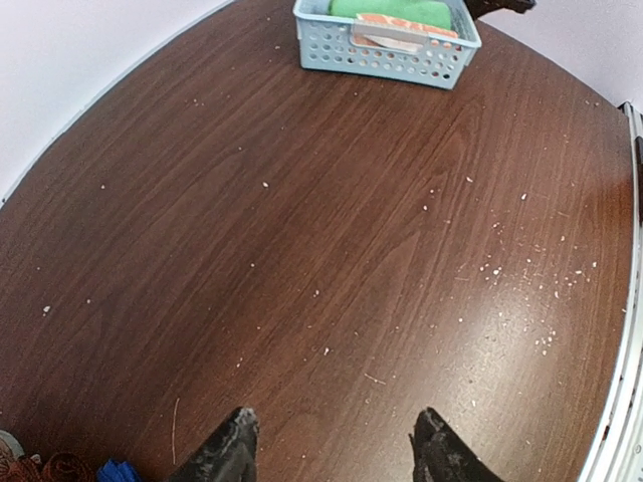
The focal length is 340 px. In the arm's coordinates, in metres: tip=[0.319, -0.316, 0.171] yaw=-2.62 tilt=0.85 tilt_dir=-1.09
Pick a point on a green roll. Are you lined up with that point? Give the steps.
Green roll: pixel (420, 15)
Spot straight below the gripper: (322, 407)
Gap right in the picture ~ 0.111 m
Gap up in the picture ~ 0.416 m
Picture right, in the arm's axes = (cos(yaw), sin(yaw)) = (cos(-2.62), sin(-2.62)) = (-0.867, -0.498)
Picture up, in the arm's axes = (-sin(yaw), cos(yaw)) = (0.498, -0.867)
Move = gap right * picture right + gap up * picture up = 0.111 * (-0.867, -0.498) + 0.416 * (0.498, -0.867) = (0.111, -0.416) m
Target = tip + move = (0.319, -0.316) + (0.111, -0.416) = (0.430, -0.732) m
Distance to move = sqrt(0.111**2 + (-0.416)**2) = 0.431 m
Lined up (within 0.02 m)? 0.431 >= 0.02, so no
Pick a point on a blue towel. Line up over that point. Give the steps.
Blue towel: pixel (119, 469)
Spot straight below the gripper: (322, 407)
Gap right in the picture ~ -0.155 m
Gap up in the picture ~ -0.065 m
Picture right, in the arm's axes = (cos(yaw), sin(yaw)) = (cos(-2.62), sin(-2.62)) = (-0.867, -0.498)
Picture up, in the arm's axes = (-sin(yaw), cos(yaw)) = (0.498, -0.867)
Move = gap right * picture right + gap up * picture up = -0.155 * (-0.867, -0.498) + (-0.065) * (0.498, -0.867) = (0.102, 0.134) m
Target = tip + move = (0.319, -0.316) + (0.102, 0.134) = (0.421, -0.182) m
Distance to move = sqrt(0.102**2 + 0.134**2) = 0.168 m
Already lined up (within 0.02 m)? 0.168 >= 0.02, so no
